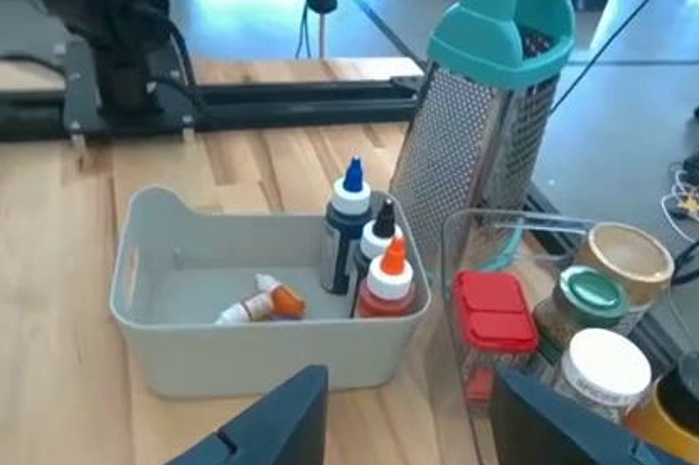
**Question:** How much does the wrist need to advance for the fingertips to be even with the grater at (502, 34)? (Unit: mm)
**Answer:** 295mm forward.

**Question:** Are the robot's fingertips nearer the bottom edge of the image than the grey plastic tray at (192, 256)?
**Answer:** Yes.

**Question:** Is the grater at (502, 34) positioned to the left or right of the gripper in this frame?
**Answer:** Right!

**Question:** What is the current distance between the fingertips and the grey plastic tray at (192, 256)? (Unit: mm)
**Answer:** Approximately 369mm.

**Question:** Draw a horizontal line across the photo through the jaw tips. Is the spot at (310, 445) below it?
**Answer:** Yes.

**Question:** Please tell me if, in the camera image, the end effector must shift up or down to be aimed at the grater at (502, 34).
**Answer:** Up, as the camera sees it.

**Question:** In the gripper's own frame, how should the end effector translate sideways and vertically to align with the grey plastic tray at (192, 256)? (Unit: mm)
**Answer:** You'd move 154mm left and 72mm down.

